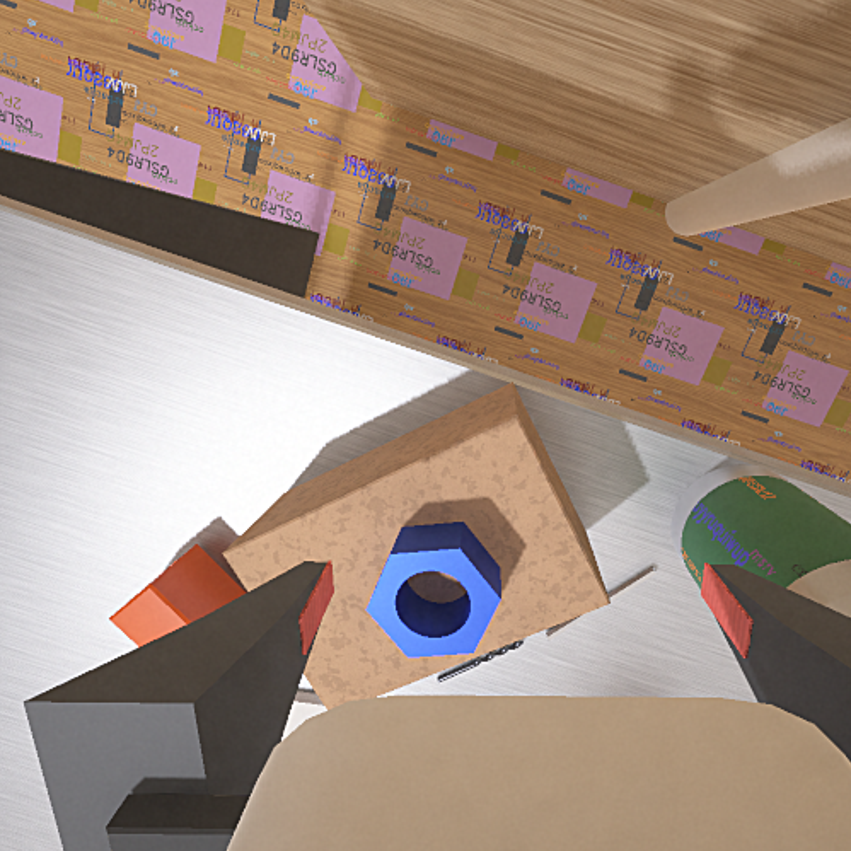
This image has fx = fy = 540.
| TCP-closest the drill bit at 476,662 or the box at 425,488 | box |
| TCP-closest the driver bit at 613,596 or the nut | nut |
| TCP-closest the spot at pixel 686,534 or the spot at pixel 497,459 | spot at pixel 497,459 |
